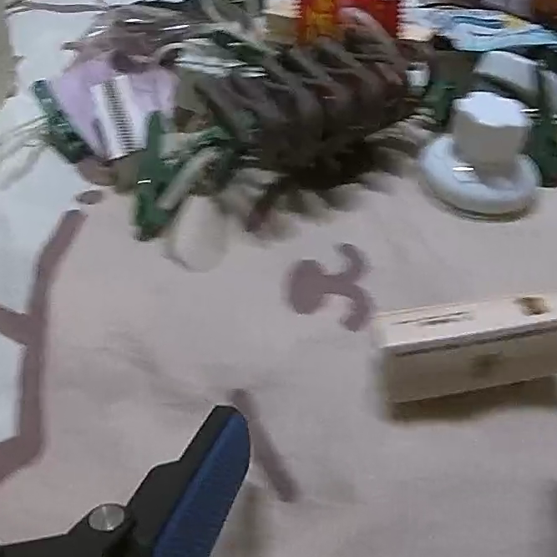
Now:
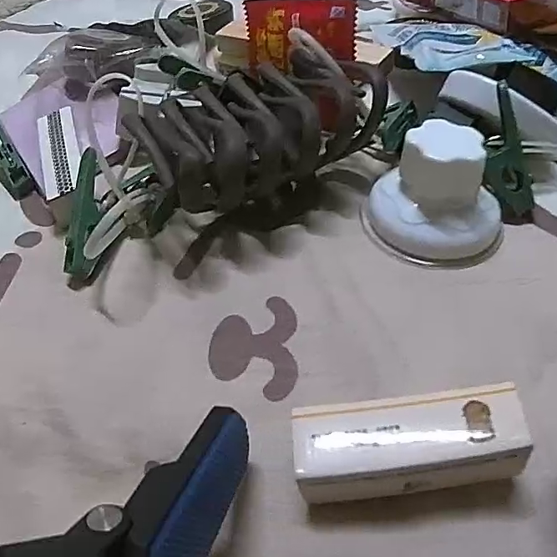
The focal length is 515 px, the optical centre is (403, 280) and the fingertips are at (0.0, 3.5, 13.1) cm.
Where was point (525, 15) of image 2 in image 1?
[548, 3]
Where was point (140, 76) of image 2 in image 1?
[191, 50]
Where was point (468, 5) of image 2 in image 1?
out of view
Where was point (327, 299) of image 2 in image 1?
[394, 245]
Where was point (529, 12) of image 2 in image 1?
[551, 1]
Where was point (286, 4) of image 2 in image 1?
out of view
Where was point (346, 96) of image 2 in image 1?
[401, 68]
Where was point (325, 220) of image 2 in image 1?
[381, 179]
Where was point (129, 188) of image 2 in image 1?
[196, 148]
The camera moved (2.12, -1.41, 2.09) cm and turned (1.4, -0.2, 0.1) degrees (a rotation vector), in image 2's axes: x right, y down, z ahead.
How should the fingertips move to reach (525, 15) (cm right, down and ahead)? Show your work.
Match in image 1: (548, 3)
Lens distortion: too large to triangulate
Estimated depth ≈ 26.4 cm
Right of the camera ≈ 7.1 cm
Down from the camera ≈ -15.4 cm
From the fingertips = (right, down, depth) - fingertips = (7.1, -15.4, 26.4) - (0.0, 3.5, 13.1) = (7.1, -18.9, 13.3) cm
Would closing now pinch that exact spot? no
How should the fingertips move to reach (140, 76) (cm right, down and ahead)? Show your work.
Match in image 1: (191, 50)
Lens distortion: too large to triangulate
Estimated depth ≈ 22.7 cm
Right of the camera ≈ -13.7 cm
Down from the camera ≈ -10.6 cm
From the fingertips = (right, down, depth) - fingertips = (-13.7, -10.6, 22.7) - (0.0, 3.5, 13.1) = (-13.7, -14.1, 9.6) cm
Would closing now pinch that exact spot? no
